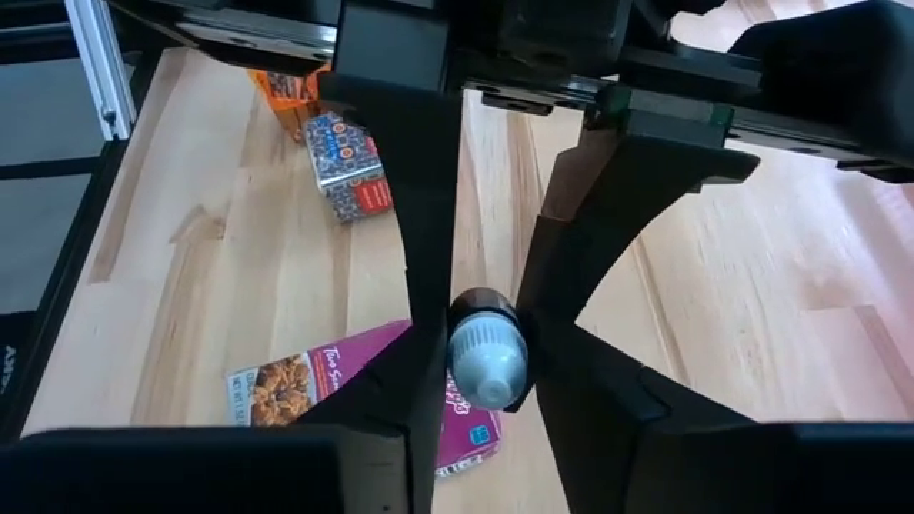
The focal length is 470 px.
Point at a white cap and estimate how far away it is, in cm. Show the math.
Location: (487, 347)
Edges: (487, 311), (487, 409)
Span in the image = 409 - 311 = 98 px
Actual span: about 2.0 cm
Distance from the camera = focal length * actual span / span in the image = 470 * 2.0 / 98 = 9.6 cm
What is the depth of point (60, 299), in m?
0.30
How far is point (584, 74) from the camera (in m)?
0.10
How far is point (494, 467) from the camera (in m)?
0.24
